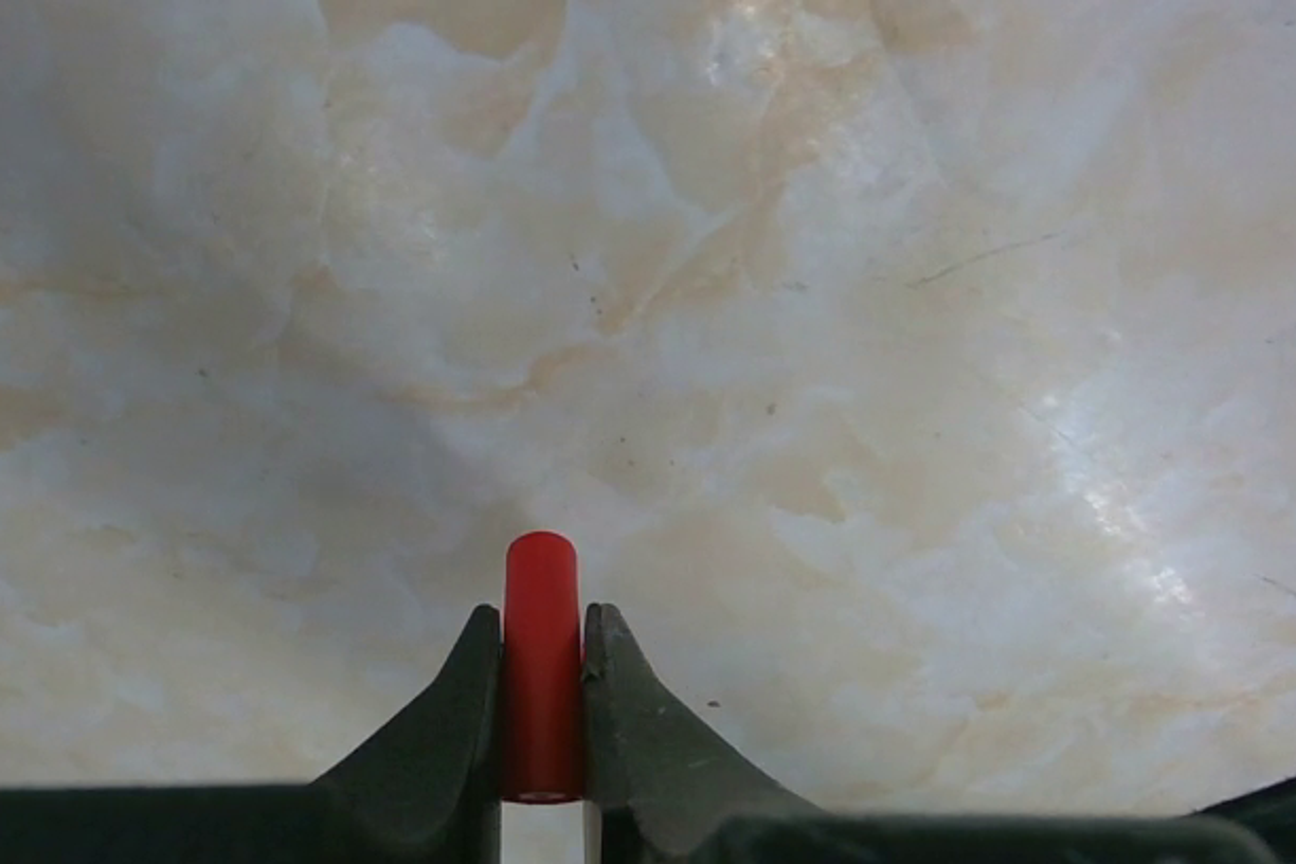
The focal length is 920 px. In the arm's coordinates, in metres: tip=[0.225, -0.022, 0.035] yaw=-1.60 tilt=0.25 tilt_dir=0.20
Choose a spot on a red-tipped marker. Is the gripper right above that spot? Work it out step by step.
Red-tipped marker: at (538, 682)
Going straight down, the gripper lands at: (558, 535)
Error right in the picture: about 0.000 m
Error up in the picture: about 0.012 m (measured parallel to the ground, though from here the point appears below the landing spot)
Picture right, in the arm's axes = (cos(yaw), sin(yaw)) = (cos(-1.60), sin(-1.60)) = (-0.029, -1.000)
Picture up, in the arm's axes = (-sin(yaw), cos(yaw)) = (1.000, -0.029)
Move = error right * picture right + error up * picture up = 0.000 * (-0.029, -1.000) + 0.012 * (1.000, -0.029) = (0.012, 0.000) m
Target = tip + move = (0.225, -0.022) + (0.012, 0.000) = (0.237, -0.022) m
Distance to move = sqrt(0.012^2 + 0.000^2) = 0.012 m
Lined up (within 0.02 m)? 0.012 < 0.02, so yes
